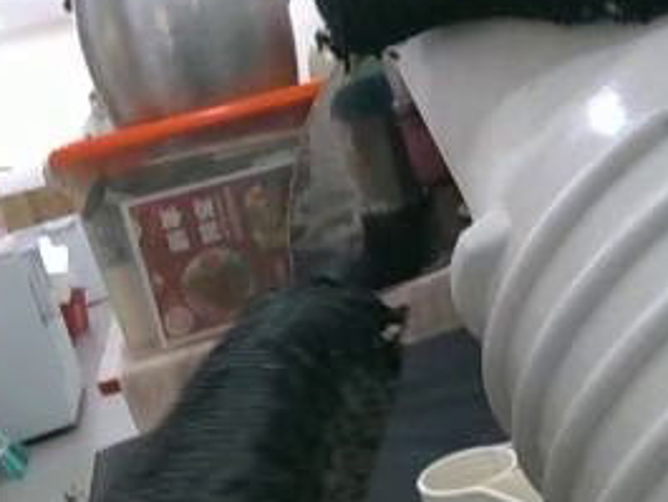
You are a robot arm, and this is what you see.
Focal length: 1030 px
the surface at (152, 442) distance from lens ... 7.1 cm
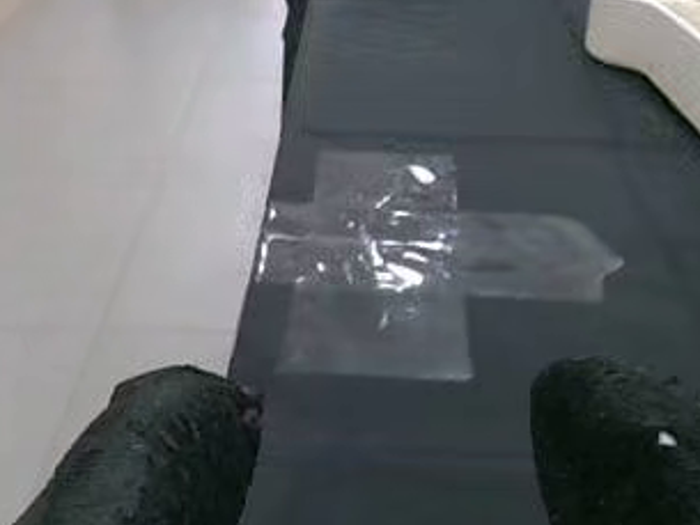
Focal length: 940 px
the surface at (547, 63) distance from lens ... 51.8 cm
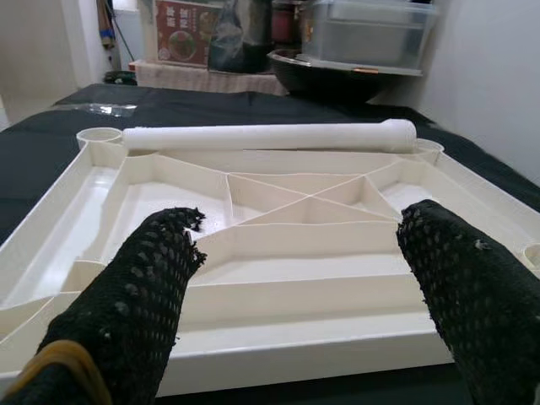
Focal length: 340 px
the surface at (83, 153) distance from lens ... 36.8 cm
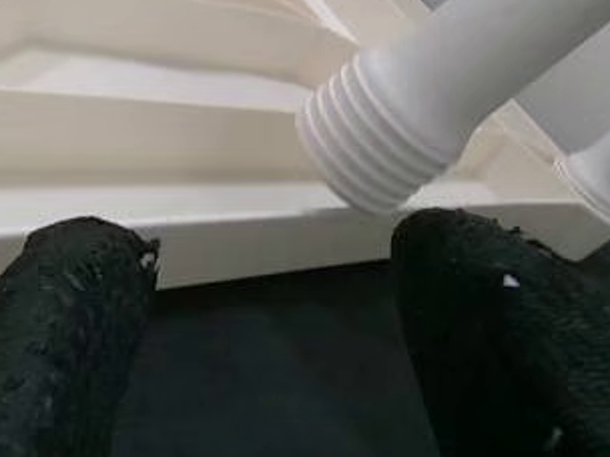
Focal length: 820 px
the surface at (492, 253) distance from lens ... 8.3 cm
